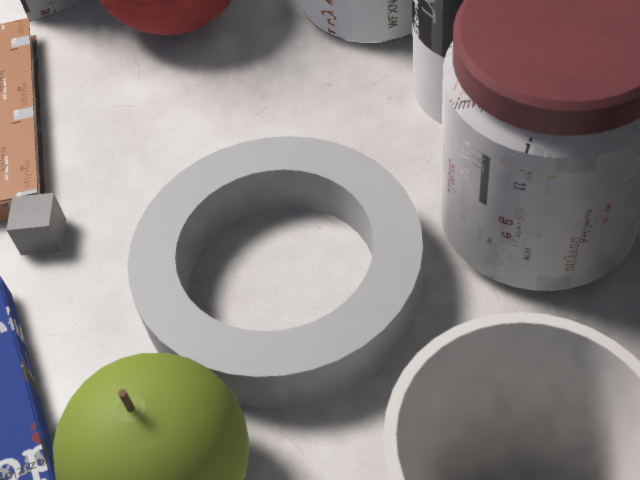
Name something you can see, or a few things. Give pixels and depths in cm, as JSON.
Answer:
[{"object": "cube", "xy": [36, 224], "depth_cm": 38.6}]

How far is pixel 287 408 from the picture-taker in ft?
1.13

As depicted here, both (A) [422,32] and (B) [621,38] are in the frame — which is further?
(A) [422,32]

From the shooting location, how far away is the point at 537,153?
30.1 cm

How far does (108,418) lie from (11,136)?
188 millimetres

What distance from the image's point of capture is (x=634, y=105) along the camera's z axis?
29.0cm

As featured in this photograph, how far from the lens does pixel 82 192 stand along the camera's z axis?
41.8cm

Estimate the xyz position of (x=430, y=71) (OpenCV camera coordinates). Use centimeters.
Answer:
(4.7, -7.2, 40.4)

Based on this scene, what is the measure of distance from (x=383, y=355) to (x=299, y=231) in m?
0.07

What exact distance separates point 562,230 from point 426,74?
112 mm

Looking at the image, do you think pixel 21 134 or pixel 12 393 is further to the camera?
pixel 21 134

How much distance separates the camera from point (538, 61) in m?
0.30

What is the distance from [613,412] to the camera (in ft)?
0.79

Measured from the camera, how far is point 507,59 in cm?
29.9

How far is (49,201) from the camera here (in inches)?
15.47

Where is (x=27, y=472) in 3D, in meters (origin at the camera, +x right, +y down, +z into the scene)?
(-0.100, 0.080, 0.324)

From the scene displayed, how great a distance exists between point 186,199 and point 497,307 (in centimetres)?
12.9

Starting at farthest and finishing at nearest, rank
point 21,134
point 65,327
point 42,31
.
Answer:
1. point 42,31
2. point 21,134
3. point 65,327
